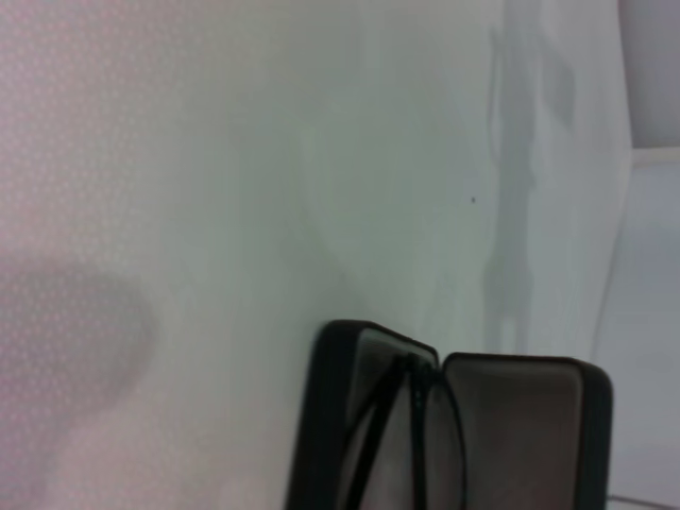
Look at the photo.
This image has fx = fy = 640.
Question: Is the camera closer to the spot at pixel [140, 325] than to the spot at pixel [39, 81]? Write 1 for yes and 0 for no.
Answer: 0

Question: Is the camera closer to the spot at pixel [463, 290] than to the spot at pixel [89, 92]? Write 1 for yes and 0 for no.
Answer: 0

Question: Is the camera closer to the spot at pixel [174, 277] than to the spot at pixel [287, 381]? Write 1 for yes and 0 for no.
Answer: 1

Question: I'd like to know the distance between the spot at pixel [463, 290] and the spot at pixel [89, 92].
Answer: about 20.5 centimeters

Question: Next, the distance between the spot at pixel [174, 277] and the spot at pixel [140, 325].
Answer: about 1.3 centimeters

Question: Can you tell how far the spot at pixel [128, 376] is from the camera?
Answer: about 13.0 centimeters

